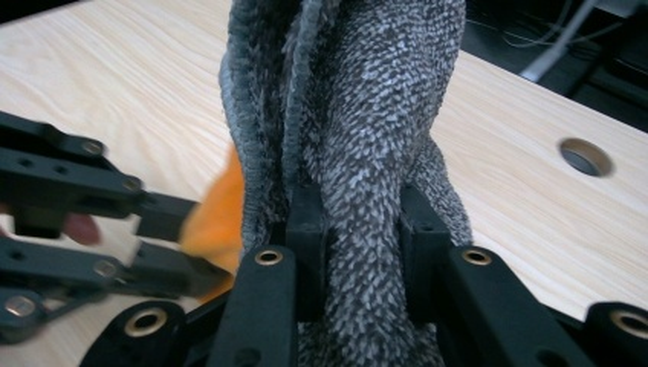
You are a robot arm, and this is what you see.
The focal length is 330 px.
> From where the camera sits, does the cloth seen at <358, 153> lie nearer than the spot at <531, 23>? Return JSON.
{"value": true}
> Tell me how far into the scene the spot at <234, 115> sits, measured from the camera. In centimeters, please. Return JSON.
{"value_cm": 8.8}
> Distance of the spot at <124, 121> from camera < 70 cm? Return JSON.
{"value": true}
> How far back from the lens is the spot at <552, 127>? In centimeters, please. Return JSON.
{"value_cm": 33.5}
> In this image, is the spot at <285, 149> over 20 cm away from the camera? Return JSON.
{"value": false}
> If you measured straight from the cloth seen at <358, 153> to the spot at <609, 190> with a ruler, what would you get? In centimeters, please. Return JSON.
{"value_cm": 32.1}
